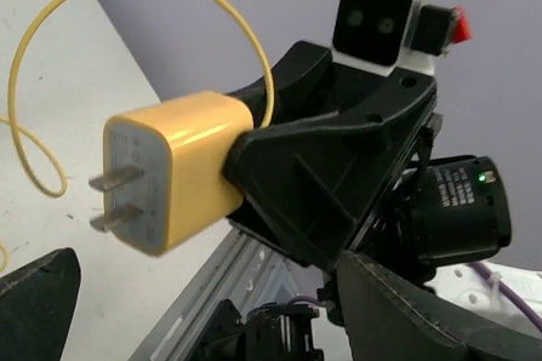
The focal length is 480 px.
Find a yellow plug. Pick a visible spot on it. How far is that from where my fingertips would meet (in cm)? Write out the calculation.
Where the fingertips would meet: at (206, 261), depth: about 14.9 cm
Yellow plug: at (171, 170), depth: about 12.9 cm
Ahead = object depth - fingertip depth = 12.9 - 14.9 = -2.0 cm
Right of the fingertips: about -0.9 cm
Down from the fingertips: about -2.7 cm
Straight-line distance = sqrt(ahead^2 + right^2 + down^2) = sqrt((-2.0)^2 + (-0.9)^2 + (-2.7)^2) = 3.5 cm
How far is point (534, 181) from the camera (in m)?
0.625
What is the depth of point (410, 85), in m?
0.217
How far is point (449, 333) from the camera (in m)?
0.082
